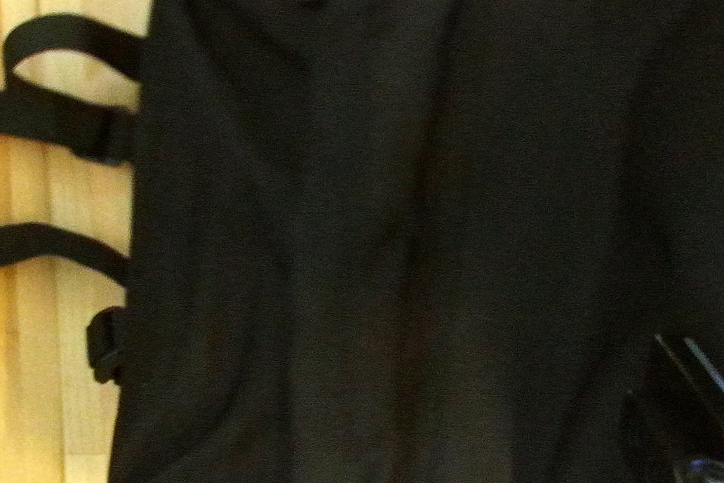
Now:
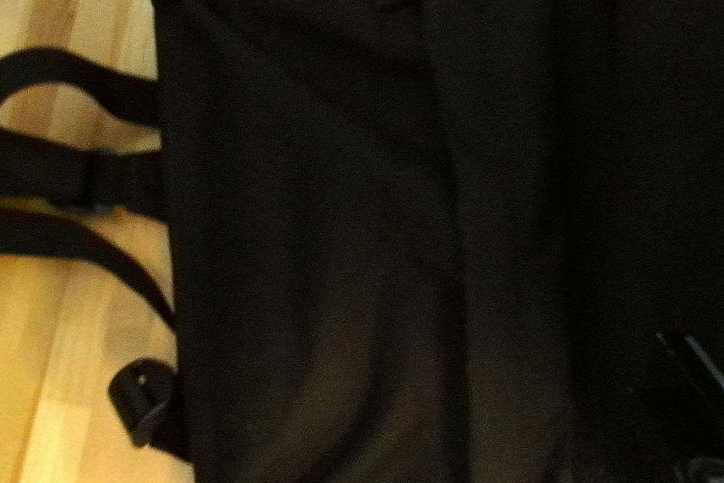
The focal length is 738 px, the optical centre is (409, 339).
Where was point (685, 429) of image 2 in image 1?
on the gripper
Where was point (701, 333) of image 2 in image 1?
on the gripper
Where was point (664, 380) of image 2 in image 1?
on the gripper
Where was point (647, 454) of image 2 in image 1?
on the gripper
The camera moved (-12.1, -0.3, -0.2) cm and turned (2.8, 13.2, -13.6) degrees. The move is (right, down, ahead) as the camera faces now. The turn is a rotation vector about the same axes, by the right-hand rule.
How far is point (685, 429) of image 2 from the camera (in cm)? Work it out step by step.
In image 1: it moves with the camera, so can't triangulate
Depth ≈ 13.5 cm
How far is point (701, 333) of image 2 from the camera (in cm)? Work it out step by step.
In image 1: it moves with the camera, so can't triangulate
Depth ≈ 16.1 cm
